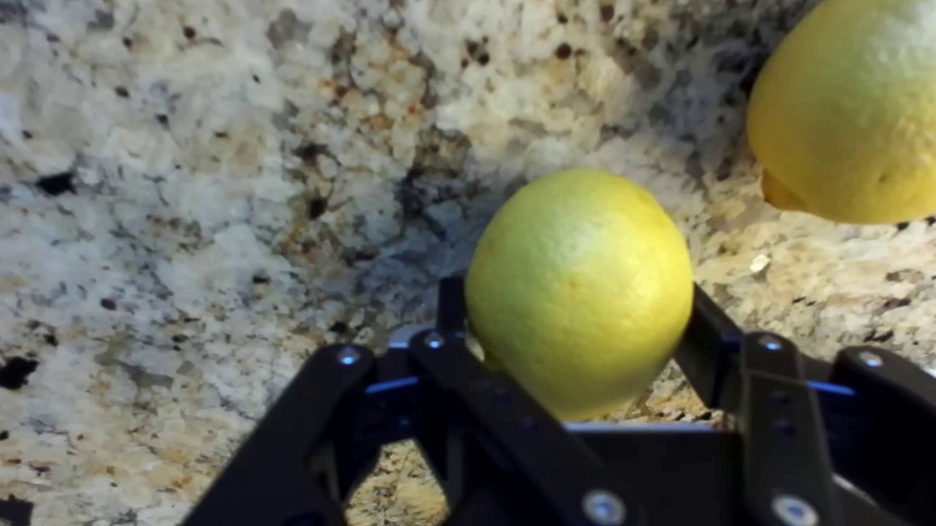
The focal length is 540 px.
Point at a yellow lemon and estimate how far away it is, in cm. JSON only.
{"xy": [578, 285], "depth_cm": 12.6}
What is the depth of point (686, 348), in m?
0.155
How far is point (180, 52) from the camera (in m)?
0.137
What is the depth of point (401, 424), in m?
0.118
